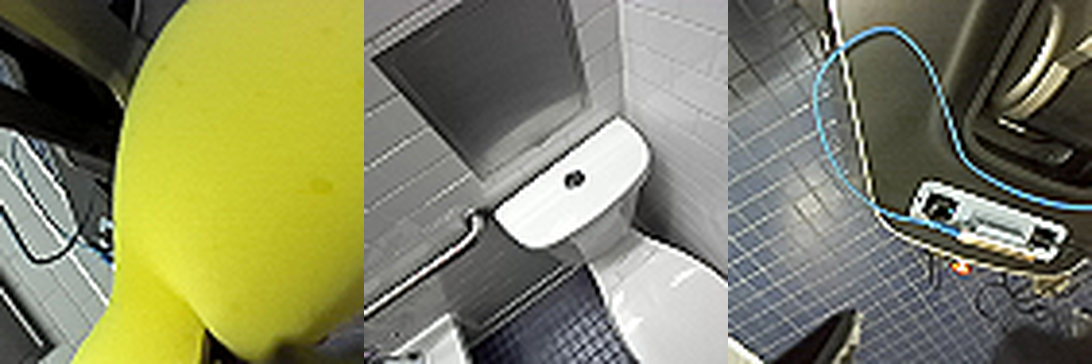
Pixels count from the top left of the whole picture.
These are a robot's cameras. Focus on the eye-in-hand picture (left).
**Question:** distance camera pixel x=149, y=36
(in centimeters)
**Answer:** 39.1

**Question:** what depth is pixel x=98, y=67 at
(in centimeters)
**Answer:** 17.6

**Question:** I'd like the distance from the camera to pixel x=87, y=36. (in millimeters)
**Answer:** 162

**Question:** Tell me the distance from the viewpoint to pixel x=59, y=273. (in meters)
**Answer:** 1.058

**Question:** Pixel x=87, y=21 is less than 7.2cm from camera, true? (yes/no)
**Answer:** No

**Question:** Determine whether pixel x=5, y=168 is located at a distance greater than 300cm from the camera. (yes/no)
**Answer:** No

